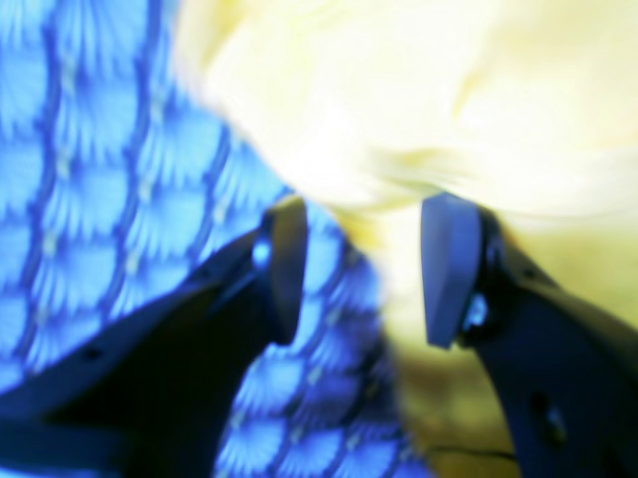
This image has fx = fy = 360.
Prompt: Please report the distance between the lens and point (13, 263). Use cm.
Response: Its depth is about 15.0 centimeters.

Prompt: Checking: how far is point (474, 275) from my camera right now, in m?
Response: Depth: 0.080 meters.

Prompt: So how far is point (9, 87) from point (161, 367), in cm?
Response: Somewhere around 13.1 centimeters.

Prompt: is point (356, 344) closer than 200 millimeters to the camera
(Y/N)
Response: Y

